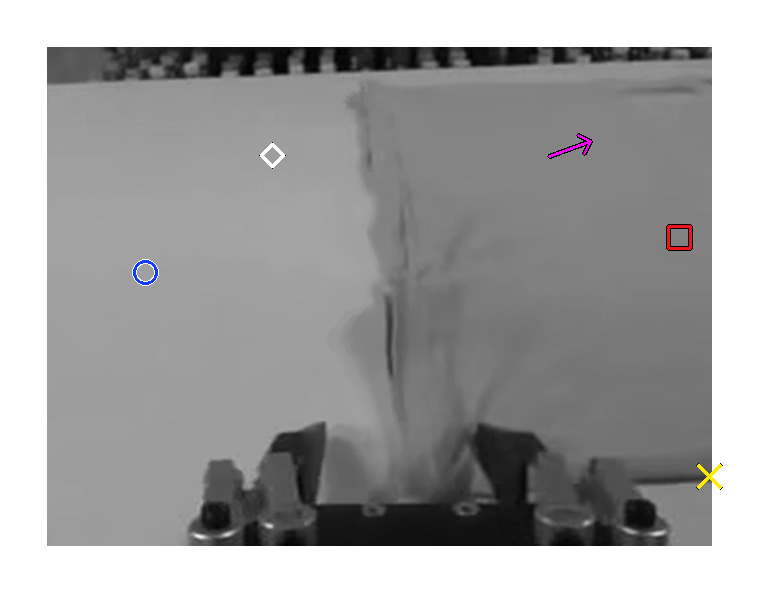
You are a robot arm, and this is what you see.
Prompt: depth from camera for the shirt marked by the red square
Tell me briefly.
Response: Maybe 0.368 m.

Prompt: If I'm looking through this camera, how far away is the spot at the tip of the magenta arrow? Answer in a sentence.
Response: I'd estimate 0.461 m.

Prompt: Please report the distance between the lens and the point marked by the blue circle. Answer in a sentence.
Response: It's about 0.357 m away.

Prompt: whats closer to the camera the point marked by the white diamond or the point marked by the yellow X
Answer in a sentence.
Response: The point marked by the yellow X is in front.

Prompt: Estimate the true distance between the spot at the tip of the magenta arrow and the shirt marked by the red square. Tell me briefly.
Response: Best guess: 0.123 m.

